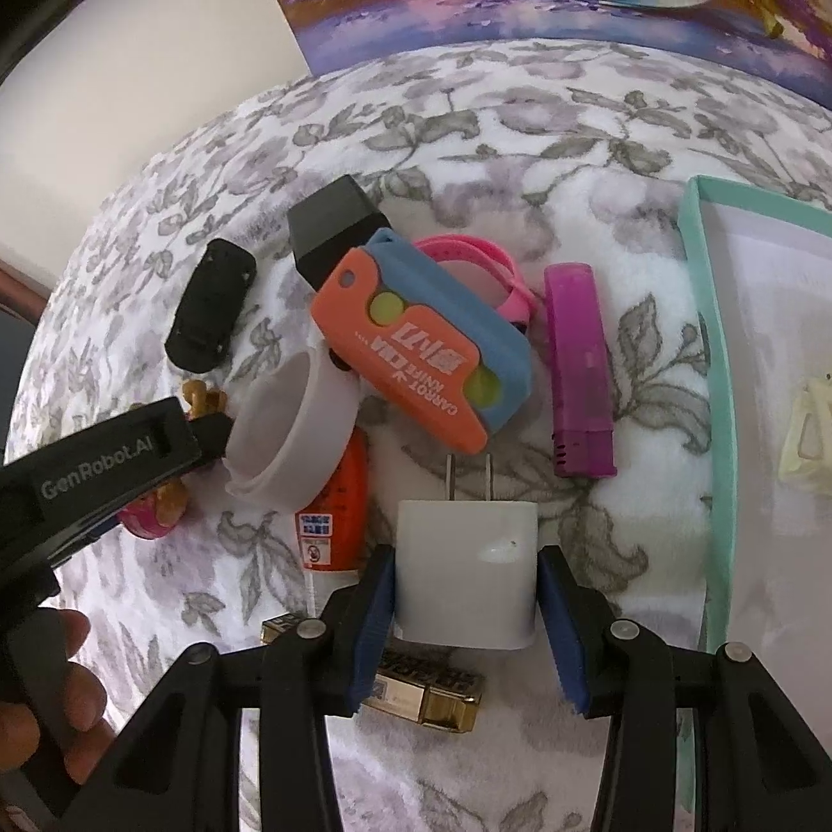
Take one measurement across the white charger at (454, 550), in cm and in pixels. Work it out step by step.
Physical size ≈ 4.0 cm
Edge pixels: (395, 549), (536, 553)
Size in the image = √((536 − 395)² + (553 − 549)²) = 141 px
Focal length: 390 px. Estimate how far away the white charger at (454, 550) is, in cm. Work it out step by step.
Distance from the camera = focal length × physical size / size in the image = 390 × 4.0 / 141 = 11.1 cm
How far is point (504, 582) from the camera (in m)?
0.10
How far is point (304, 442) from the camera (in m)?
0.11
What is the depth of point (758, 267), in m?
0.12
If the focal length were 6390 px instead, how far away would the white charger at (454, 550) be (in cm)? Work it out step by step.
Distance from the camera = focal length × physical size / size in the image = 6390 × 4.0 / 141 = 181.3 cm
